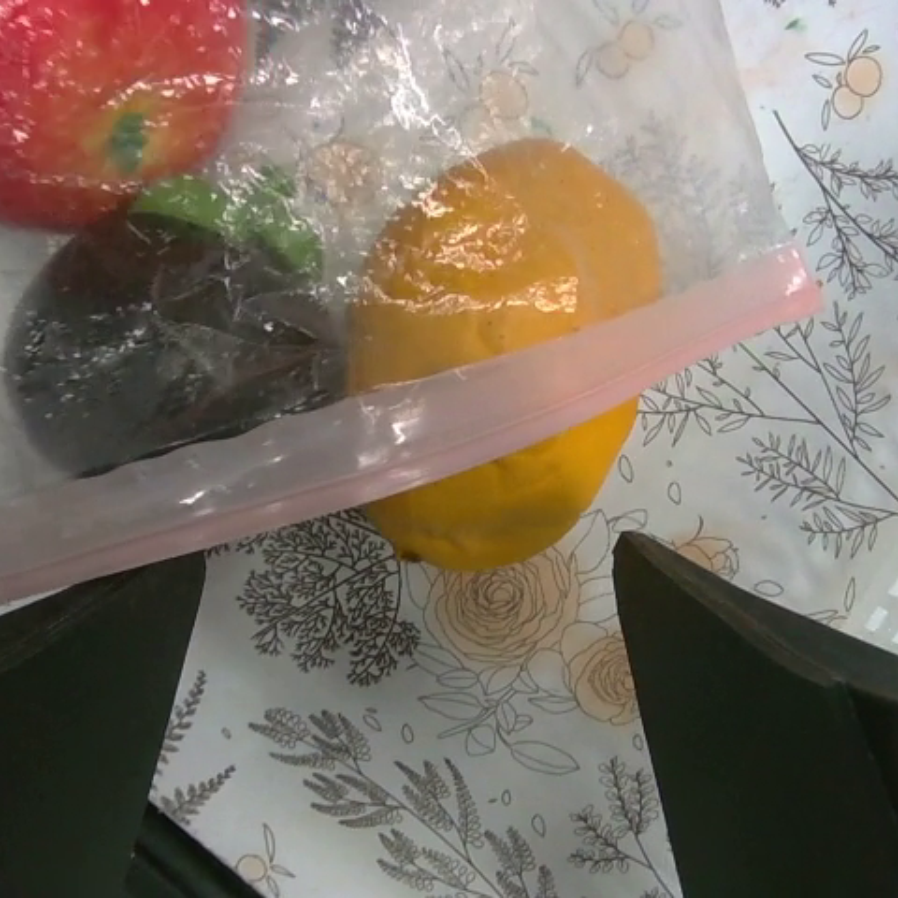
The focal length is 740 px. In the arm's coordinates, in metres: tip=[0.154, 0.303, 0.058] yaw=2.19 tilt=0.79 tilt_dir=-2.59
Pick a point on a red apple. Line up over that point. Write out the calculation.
Red apple: at (30, 113)
Spot straight below the gripper: (403, 545)
Error right in the image ≈ -0.082 m
Error up in the image ≈ 0.094 m
Image right, in the arm's axes = (cos(yaw), sin(yaw)) = (cos(2.19), sin(2.19)) = (-0.580, 0.814)
Image up, in the arm's axes = (-sin(yaw), cos(yaw)) = (-0.814, -0.580)
Move = error right * image right + error up * image up = -0.082 * (-0.580, 0.814) + 0.094 * (-0.814, -0.580) = (-0.029, -0.121) m
Goal = tip + move = (0.154, 0.303) + (-0.029, -0.121) = (0.125, 0.182) m
Length of the move = sqrt((-0.029)^2 + (-0.121)^2) = 0.124 m
Already lined up (within 0.02 m)? 0.124 >= 0.02, so no
